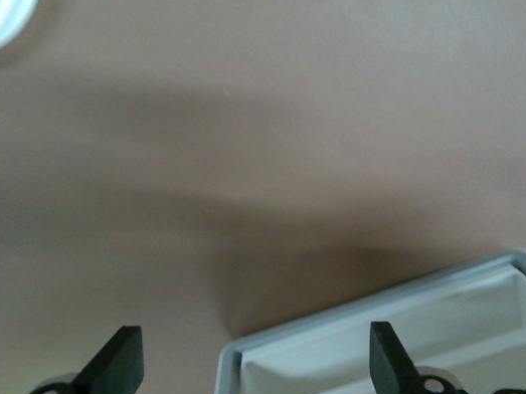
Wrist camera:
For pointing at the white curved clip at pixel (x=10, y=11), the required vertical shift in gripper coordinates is up.
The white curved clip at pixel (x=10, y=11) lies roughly 9.8 in from the fingertips.
